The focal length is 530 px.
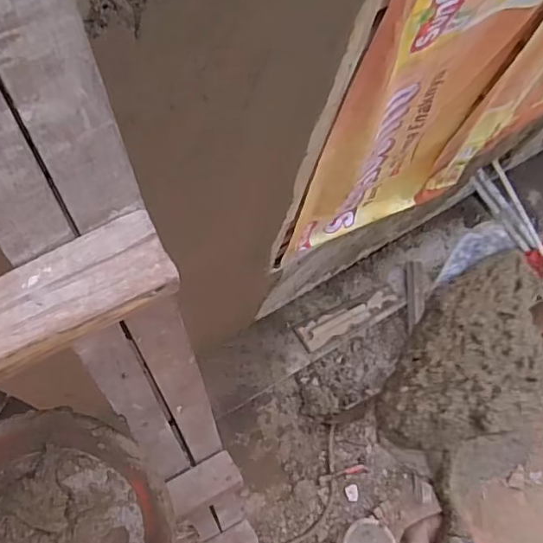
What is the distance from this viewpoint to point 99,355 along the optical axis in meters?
0.368

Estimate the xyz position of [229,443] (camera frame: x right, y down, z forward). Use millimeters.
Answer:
(-186, 727, 2157)

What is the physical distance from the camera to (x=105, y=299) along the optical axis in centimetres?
28.1

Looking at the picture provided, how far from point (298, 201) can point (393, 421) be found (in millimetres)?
1080

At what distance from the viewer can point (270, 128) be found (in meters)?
0.997

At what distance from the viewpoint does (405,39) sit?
1.059m

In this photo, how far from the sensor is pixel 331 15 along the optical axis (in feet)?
2.720

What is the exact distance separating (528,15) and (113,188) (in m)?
1.252

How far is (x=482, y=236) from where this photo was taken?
0.350 meters

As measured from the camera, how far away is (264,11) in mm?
723

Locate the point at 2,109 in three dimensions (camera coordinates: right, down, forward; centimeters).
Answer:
(-11.5, -6.8, 22.1)

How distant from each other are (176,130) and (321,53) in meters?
0.258

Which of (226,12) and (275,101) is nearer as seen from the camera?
(226,12)

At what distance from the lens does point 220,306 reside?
1.944 m

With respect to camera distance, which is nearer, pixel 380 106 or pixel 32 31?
pixel 32 31

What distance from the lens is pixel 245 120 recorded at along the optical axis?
92.9 centimetres

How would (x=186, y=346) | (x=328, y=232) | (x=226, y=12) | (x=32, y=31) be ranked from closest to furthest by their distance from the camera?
(x=32, y=31), (x=186, y=346), (x=226, y=12), (x=328, y=232)

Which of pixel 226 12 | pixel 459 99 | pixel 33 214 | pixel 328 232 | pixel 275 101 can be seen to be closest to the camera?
pixel 33 214

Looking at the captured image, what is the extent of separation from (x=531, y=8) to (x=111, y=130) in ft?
4.048

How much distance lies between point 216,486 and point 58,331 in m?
0.383

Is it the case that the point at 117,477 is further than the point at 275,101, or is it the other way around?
the point at 275,101

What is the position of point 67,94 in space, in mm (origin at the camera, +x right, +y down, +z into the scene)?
(-91, -76, 234)

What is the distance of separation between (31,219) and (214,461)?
42.2 centimetres
